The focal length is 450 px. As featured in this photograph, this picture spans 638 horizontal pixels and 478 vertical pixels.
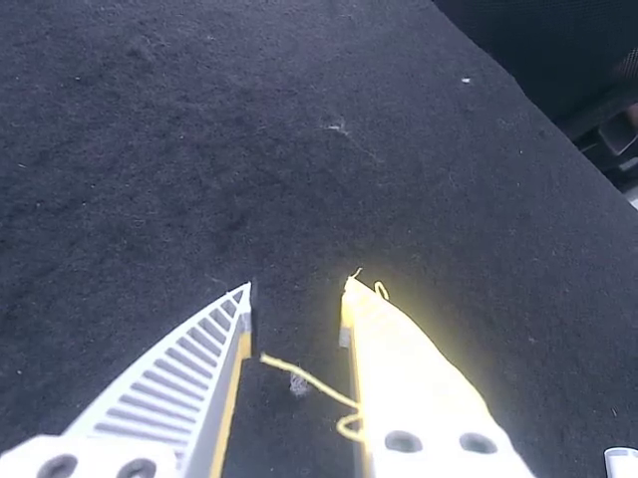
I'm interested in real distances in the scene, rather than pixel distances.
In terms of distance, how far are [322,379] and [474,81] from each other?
0.883 feet

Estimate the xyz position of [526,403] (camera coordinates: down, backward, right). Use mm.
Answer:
(88, -233, 113)

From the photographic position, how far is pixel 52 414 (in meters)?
0.146

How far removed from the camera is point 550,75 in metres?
0.573

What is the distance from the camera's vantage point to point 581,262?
30.9 centimetres

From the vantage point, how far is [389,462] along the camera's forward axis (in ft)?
0.233

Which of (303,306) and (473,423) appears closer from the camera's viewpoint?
(473,423)

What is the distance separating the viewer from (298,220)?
22.1 centimetres

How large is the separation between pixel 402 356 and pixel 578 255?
269 millimetres

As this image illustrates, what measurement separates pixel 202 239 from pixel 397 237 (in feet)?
0.349

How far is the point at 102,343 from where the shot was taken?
0.161m

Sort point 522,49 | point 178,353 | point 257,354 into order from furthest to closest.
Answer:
point 522,49 > point 257,354 > point 178,353

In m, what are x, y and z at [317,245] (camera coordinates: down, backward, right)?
(0.006, -0.219, 0.005)

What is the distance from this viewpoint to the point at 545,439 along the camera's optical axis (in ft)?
0.748

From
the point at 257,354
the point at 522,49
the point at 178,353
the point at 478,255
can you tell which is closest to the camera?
the point at 178,353

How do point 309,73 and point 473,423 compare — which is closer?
point 473,423

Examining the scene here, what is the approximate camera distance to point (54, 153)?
7.15 inches

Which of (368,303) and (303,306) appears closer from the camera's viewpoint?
(368,303)

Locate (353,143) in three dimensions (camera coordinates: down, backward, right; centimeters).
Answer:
(-5.1, -26.1, 2.7)

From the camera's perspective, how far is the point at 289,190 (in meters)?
0.226

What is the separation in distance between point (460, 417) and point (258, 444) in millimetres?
110

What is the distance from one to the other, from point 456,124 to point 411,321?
15.8 cm

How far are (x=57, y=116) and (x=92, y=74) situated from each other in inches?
1.13
